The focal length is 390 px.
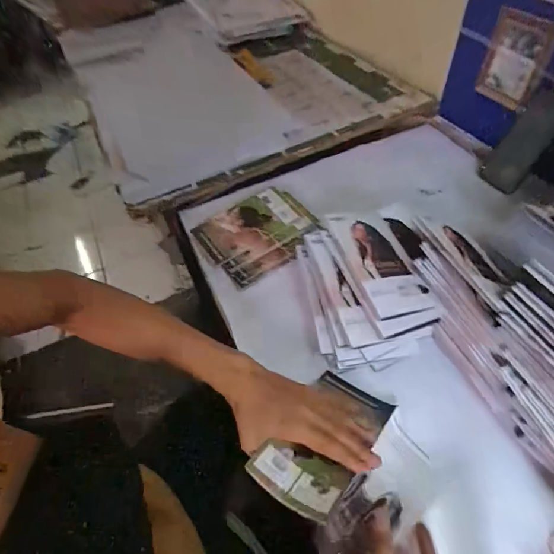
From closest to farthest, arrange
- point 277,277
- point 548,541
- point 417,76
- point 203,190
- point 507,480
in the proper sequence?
point 548,541
point 507,480
point 277,277
point 203,190
point 417,76

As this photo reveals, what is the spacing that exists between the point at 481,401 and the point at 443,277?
159 mm

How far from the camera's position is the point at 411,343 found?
51.2cm

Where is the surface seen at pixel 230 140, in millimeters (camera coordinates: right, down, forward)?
(-133, -388, 1103)

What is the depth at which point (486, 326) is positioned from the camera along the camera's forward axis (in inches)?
18.66

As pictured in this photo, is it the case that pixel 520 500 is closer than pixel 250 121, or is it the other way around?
pixel 520 500

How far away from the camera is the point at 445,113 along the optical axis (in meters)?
0.902

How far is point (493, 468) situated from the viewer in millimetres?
450

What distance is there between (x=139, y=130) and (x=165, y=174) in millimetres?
186

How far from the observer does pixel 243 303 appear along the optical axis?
2.037ft

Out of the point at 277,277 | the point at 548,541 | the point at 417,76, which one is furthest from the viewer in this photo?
the point at 417,76

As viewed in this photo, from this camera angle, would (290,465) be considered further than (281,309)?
No

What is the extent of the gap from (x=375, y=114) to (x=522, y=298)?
60.4 centimetres

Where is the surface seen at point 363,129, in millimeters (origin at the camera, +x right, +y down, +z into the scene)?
(191, -328, 857)

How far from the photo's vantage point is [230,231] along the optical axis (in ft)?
2.236

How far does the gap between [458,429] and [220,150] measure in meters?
0.981

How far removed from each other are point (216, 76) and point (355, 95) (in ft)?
1.175

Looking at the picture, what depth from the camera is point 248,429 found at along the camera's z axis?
0.428 meters

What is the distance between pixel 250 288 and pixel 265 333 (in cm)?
7.7

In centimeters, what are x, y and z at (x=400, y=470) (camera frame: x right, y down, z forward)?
(14.3, 22.5, 45.0)

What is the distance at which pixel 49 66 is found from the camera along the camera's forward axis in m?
2.238

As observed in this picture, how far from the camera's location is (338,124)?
34.14 inches

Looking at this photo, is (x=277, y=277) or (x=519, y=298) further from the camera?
(x=277, y=277)
